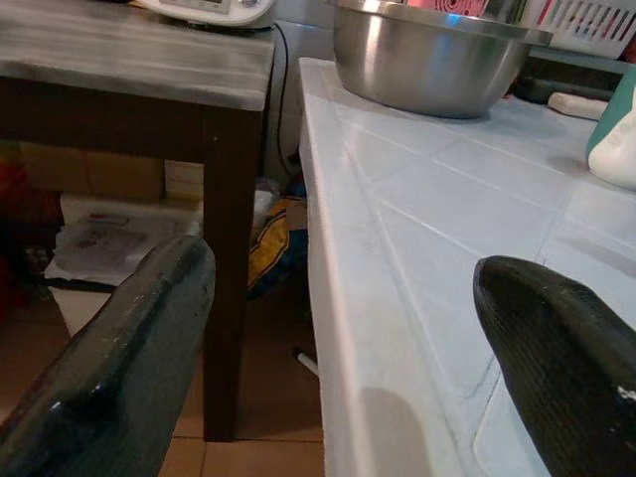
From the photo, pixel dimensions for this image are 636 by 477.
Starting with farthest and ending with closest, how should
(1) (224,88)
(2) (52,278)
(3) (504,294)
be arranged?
(2) (52,278) → (1) (224,88) → (3) (504,294)

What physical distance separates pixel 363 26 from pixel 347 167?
22.8 centimetres

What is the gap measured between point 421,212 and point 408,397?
0.456ft

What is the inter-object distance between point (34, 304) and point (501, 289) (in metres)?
1.220

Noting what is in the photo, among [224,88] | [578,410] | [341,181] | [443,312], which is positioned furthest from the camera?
[224,88]

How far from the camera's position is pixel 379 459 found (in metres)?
0.114

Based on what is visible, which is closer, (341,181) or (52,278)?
(341,181)

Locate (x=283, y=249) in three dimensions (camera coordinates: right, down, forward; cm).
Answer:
(-8.7, 2.7, 92.1)

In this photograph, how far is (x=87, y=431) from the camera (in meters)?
0.055

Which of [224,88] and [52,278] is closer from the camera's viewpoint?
[224,88]

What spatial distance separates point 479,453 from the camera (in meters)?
0.124

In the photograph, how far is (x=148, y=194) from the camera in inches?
36.31

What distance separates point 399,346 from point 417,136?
0.891ft

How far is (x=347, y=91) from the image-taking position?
1.586 ft

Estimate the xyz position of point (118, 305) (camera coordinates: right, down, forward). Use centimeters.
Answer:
(-3.5, 1.2, 6.9)

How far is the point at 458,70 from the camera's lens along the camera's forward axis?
1.428ft

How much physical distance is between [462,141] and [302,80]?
0.706ft

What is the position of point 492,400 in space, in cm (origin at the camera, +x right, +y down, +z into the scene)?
(5.9, 5.7, 14.0)

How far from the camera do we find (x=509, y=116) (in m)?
0.533

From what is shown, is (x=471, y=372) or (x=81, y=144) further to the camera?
(x=81, y=144)

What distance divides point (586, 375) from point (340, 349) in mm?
94

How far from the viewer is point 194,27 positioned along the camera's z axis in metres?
0.677

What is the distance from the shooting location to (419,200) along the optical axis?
26.5cm
